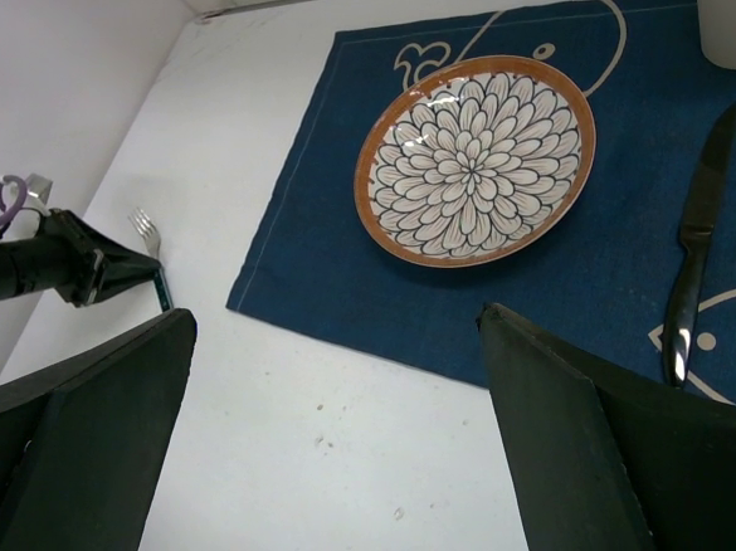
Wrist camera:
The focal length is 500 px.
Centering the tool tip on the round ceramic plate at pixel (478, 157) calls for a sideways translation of 11.8 centimeters to the right.
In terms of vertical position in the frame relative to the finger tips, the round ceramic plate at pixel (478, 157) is further up.
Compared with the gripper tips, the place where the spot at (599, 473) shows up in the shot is lower.
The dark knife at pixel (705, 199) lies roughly 32.2 centimeters from the fingertips.
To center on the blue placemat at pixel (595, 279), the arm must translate right.
